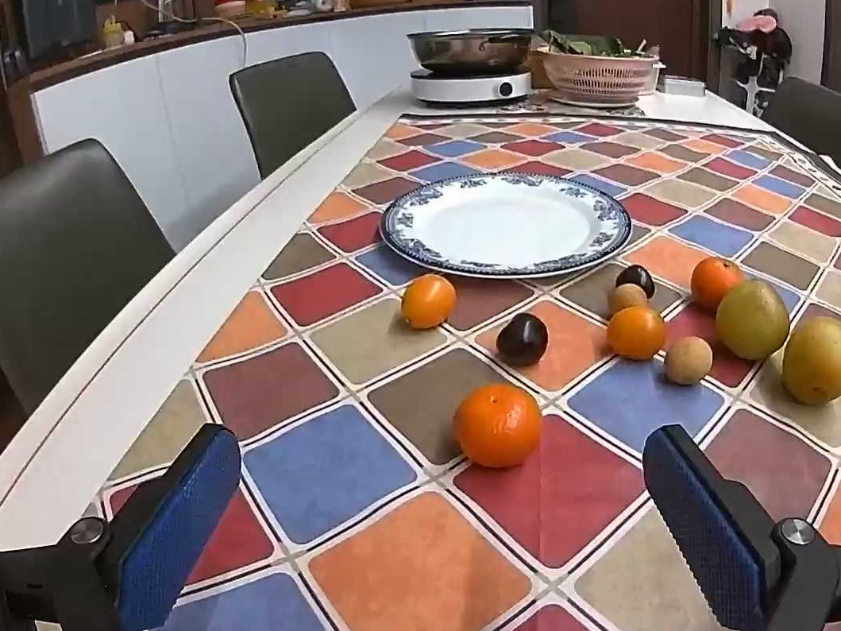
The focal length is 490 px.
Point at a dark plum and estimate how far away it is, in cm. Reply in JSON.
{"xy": [521, 338], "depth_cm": 26.5}
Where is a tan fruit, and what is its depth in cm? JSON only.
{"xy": [628, 297], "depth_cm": 28.8}
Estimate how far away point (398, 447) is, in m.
0.231
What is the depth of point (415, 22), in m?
1.866
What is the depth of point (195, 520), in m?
0.083
